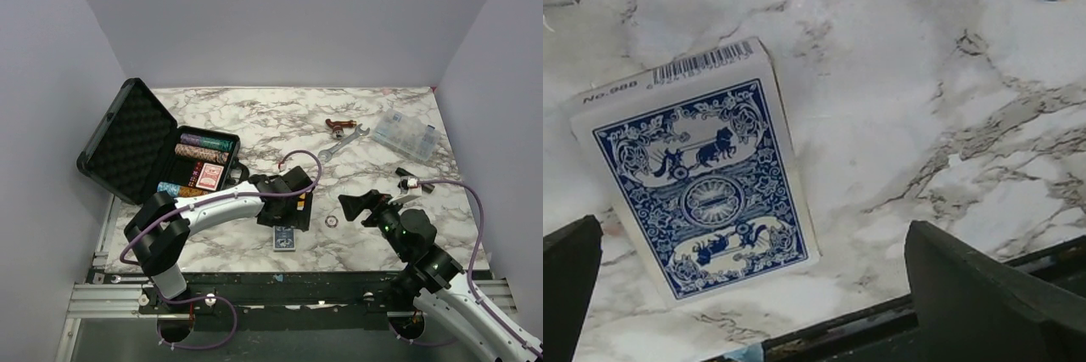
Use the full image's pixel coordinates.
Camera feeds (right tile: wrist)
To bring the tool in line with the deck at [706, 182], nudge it left.
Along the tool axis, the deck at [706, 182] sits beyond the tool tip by 0.029 meters.
